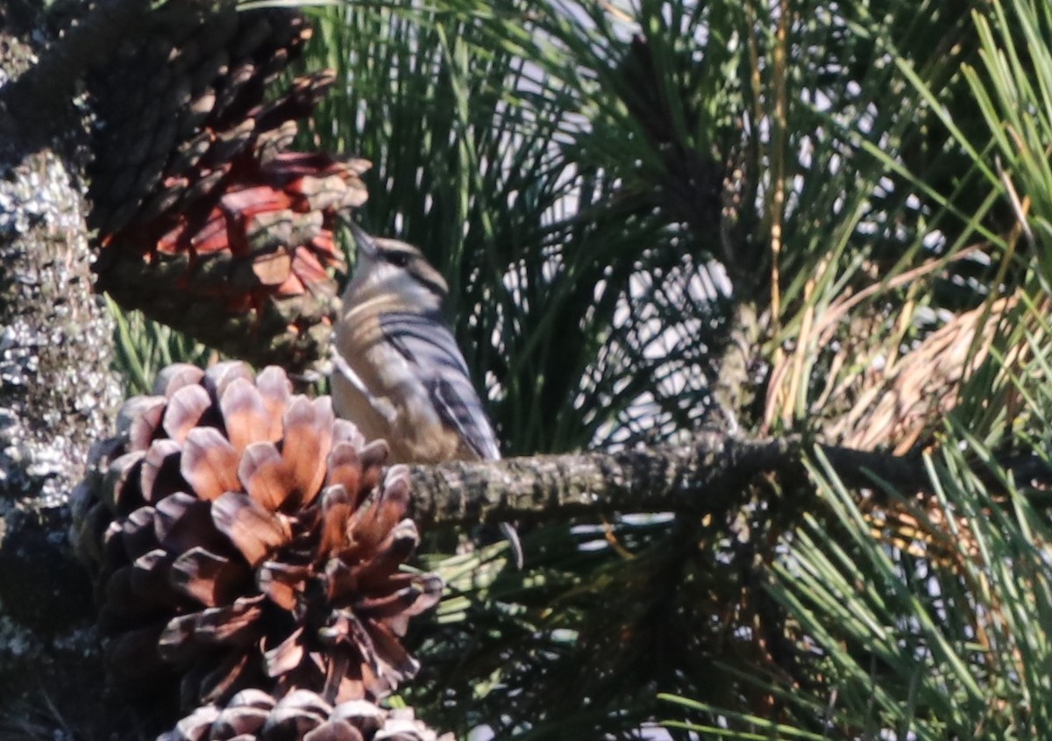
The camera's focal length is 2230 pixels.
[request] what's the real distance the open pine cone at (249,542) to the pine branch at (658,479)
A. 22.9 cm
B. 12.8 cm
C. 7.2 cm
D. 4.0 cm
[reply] B. 12.8 cm
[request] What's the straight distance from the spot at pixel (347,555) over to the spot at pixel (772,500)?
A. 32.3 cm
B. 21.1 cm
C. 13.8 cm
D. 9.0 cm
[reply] C. 13.8 cm
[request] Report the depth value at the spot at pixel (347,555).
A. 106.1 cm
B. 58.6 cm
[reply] B. 58.6 cm
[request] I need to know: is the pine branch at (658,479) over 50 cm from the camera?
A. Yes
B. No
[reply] A. Yes
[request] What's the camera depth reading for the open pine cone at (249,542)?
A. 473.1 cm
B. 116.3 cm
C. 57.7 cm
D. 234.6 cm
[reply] C. 57.7 cm
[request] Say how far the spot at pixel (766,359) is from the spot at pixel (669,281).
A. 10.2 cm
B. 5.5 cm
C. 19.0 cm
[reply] A. 10.2 cm
